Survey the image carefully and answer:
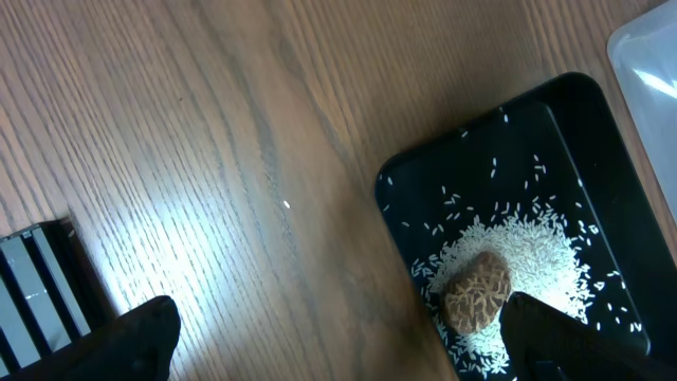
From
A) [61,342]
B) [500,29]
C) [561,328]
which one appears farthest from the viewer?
[500,29]

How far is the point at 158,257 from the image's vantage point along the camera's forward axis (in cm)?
24.6

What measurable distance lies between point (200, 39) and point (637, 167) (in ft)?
1.225

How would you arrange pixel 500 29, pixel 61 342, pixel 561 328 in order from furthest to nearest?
pixel 500 29 → pixel 61 342 → pixel 561 328

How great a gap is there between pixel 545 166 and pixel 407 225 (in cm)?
12.7

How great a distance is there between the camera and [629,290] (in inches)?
11.51

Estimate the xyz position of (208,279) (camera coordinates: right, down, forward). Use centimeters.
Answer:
(-9.7, 6.5, 25.1)

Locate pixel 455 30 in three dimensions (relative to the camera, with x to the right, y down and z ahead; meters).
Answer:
(0.091, -0.128, 0.273)

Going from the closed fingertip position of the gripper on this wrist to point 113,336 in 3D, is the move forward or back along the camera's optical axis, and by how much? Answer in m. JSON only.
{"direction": "back", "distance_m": 0.026}

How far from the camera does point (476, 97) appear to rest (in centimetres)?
27.6

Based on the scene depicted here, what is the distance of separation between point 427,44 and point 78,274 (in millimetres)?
305

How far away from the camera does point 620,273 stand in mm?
292

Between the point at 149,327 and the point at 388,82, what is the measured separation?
23.4 cm

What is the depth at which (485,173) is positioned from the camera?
276 millimetres

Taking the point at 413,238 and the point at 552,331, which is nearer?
the point at 552,331

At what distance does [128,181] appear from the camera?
0.243 m

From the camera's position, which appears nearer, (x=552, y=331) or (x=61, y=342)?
(x=552, y=331)

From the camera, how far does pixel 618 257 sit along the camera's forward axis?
0.948ft

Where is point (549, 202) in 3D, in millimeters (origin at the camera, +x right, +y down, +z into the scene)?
(173, 10, 283)

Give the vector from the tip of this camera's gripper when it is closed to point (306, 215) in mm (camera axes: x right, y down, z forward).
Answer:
(-26, -15, 165)

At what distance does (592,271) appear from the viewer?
28.9cm

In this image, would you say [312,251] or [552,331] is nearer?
[552,331]

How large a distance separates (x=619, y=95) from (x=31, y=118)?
18.02 inches

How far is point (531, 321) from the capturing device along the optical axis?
8.2cm

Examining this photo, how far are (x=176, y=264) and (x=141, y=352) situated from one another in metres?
0.186

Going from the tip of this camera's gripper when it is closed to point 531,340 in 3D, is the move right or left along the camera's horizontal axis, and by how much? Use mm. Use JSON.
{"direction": "right", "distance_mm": 47}

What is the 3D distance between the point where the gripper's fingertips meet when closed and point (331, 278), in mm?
171
